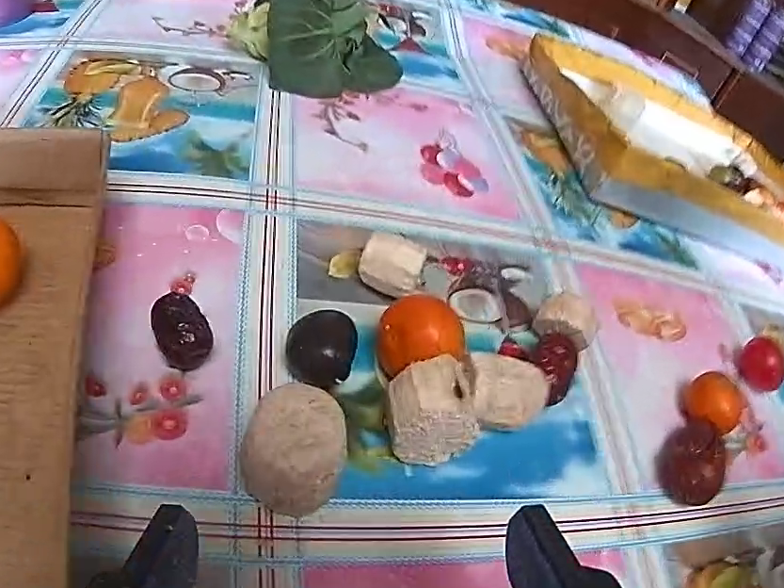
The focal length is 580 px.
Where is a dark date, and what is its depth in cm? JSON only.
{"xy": [180, 328], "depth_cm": 18.7}
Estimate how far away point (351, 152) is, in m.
0.295
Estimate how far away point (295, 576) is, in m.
0.166
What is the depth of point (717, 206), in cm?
32.3
